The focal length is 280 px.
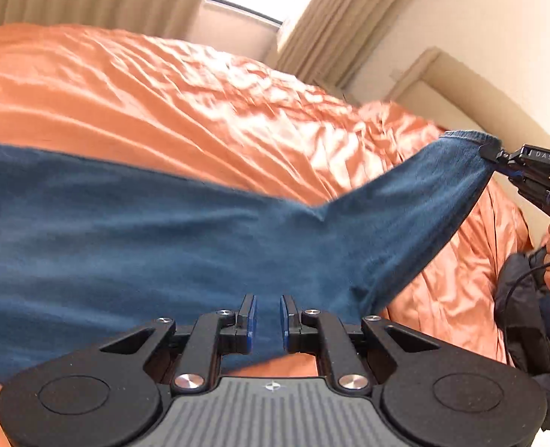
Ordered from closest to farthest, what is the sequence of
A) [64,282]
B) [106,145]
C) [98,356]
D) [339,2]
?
[98,356] → [64,282] → [106,145] → [339,2]

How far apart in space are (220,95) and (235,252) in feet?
1.462

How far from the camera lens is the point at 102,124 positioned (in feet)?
1.124

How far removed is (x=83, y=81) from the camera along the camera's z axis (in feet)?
1.318

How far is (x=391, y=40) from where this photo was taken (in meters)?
1.530

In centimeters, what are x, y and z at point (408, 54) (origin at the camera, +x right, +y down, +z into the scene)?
(88.1, -112.5, 143.2)

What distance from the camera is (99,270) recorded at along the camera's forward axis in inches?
8.48

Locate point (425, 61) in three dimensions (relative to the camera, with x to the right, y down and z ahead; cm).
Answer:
(88.4, -96.5, 126.1)

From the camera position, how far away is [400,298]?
0.404 metres

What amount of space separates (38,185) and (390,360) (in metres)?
0.353

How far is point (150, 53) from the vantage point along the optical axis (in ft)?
2.037

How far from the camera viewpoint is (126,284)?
0.714 feet

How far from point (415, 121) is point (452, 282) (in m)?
0.819

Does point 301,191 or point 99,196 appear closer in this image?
point 99,196

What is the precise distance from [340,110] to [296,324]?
1024 millimetres

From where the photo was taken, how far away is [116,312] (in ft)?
0.644

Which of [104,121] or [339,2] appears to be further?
[339,2]

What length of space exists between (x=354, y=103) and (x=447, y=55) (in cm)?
73.0

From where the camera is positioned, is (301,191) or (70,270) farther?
(301,191)

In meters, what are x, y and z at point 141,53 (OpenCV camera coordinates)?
(-0.360, -0.467, 0.590)

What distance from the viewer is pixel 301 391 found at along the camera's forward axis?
56 mm

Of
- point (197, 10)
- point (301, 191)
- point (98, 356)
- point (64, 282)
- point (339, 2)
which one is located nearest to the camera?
point (98, 356)

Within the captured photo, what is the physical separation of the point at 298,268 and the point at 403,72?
1741 mm
